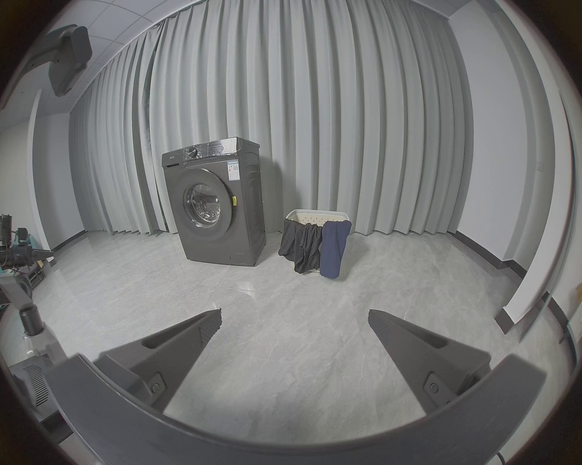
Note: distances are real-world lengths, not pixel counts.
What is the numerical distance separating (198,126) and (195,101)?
258mm

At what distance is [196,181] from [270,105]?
0.922 metres

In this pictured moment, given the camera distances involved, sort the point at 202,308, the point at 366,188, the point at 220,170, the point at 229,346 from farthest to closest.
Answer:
the point at 366,188, the point at 220,170, the point at 202,308, the point at 229,346

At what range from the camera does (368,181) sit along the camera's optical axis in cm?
129.9

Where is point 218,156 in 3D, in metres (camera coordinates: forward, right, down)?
(0.781, -0.404, -0.424)

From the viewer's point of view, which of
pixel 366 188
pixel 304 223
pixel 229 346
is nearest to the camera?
pixel 229 346

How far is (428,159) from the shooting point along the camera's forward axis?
1.136 meters

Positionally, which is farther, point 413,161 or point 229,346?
point 413,161

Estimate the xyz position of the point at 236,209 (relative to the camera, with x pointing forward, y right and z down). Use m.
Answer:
(0.907, -0.326, -0.138)

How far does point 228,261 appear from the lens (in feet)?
3.533

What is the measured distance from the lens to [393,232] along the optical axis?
154.3 centimetres

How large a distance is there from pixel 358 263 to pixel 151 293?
1.443 m

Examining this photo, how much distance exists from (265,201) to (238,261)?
2.073 ft

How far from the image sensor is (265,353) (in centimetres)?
53.9

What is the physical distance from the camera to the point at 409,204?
1.329 metres

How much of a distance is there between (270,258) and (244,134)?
109.5 cm

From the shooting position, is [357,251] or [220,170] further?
[357,251]

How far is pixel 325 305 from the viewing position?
2.508 feet

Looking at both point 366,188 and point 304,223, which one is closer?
point 304,223

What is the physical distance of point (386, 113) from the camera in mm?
1059

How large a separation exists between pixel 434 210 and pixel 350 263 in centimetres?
122.8

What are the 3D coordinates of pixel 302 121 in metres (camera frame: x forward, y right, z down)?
(1.143, 0.095, -0.920)

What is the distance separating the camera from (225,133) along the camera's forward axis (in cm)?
124.8
